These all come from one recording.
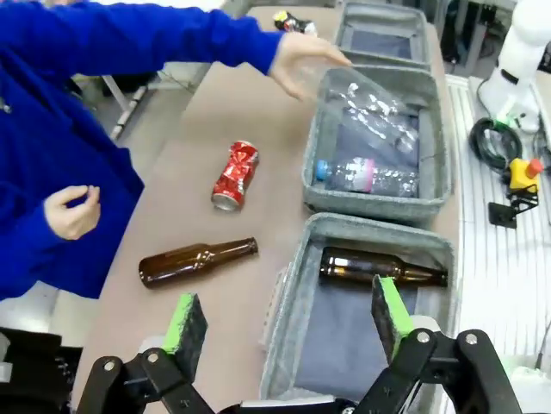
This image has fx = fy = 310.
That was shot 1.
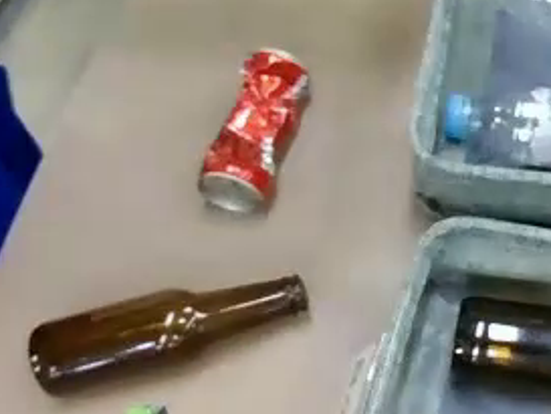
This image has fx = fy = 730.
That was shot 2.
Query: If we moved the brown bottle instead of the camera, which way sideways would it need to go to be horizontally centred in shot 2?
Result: right
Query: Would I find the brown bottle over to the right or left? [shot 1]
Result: left
